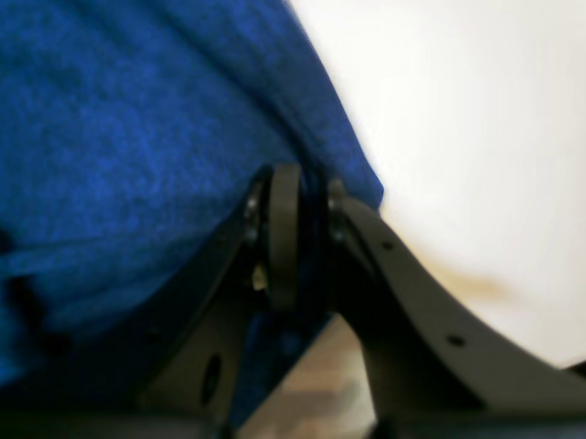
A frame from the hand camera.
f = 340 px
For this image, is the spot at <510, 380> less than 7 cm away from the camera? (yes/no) Yes
